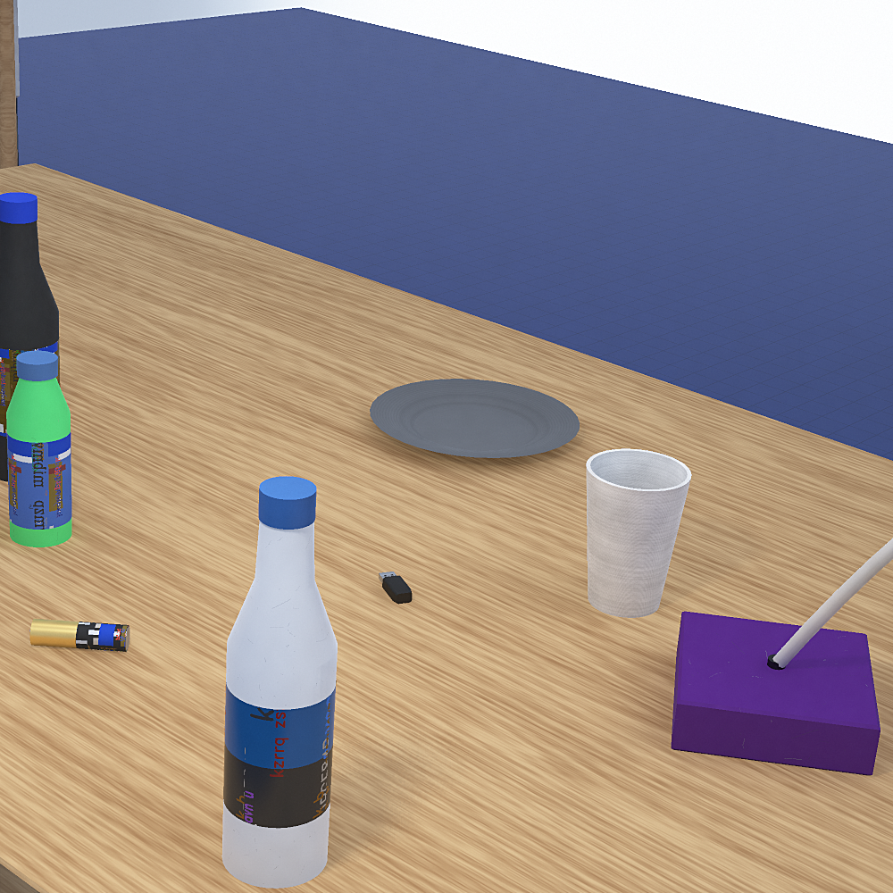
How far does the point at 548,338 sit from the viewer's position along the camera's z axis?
3.852 m

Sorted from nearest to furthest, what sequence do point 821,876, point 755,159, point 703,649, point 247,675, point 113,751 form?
point 247,675 → point 821,876 → point 113,751 → point 703,649 → point 755,159

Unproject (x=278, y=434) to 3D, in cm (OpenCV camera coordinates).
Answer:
(-14.9, -1.1, 162.4)

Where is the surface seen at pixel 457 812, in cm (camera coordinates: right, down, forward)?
(0.7, 22.0, 110.1)

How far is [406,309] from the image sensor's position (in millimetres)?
1968

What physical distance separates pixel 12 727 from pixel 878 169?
4.688 meters

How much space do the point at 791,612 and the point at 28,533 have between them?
57.7 centimetres

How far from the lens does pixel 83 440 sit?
158.3cm

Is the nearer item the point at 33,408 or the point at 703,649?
the point at 703,649

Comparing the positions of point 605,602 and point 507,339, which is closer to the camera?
point 605,602

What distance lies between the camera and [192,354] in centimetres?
179.5

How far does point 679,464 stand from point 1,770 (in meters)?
0.531

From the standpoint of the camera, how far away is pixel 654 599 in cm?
134.8

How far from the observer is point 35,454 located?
1.359m

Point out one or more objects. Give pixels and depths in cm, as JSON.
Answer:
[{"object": "cup", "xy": [631, 528], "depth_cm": 131.0}, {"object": "plate", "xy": [474, 418], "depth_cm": 167.9}]

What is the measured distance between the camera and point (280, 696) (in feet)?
3.193

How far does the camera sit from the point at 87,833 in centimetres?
105.6

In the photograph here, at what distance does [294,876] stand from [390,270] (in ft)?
10.702
